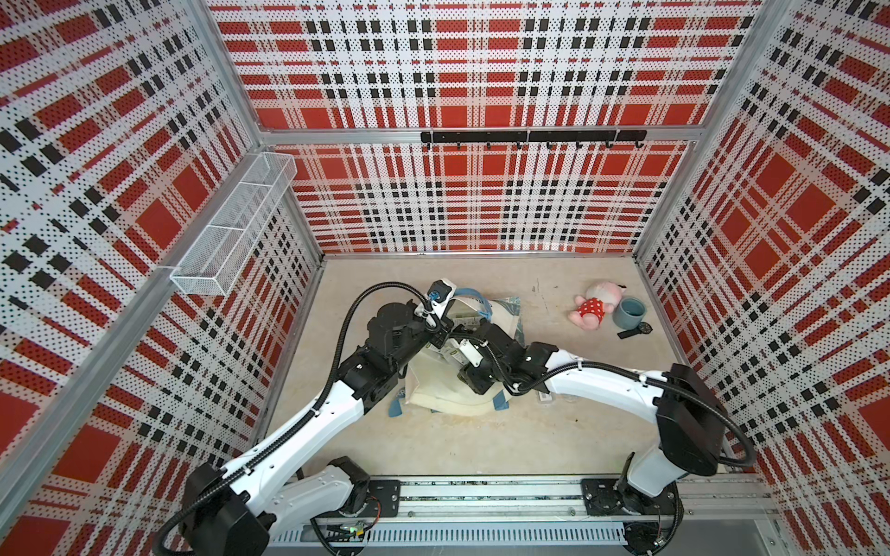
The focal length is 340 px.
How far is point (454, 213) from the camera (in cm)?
116.4
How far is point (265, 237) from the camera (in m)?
0.973
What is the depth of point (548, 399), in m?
0.883
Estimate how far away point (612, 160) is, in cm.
99.8
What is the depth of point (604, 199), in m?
1.106
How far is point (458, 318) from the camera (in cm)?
93.2
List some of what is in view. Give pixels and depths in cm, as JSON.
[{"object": "small black tool", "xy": [644, 327], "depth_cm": 103.2}, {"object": "aluminium base rail", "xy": [430, 516], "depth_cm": 73.7}, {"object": "teal ceramic cup", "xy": [632, 311], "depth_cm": 103.3}, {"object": "pink plush toy", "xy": [598, 301], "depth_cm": 101.8}, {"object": "white wire mesh basket", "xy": [265, 186], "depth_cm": 79.2}]
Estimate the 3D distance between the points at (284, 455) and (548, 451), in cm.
60.9
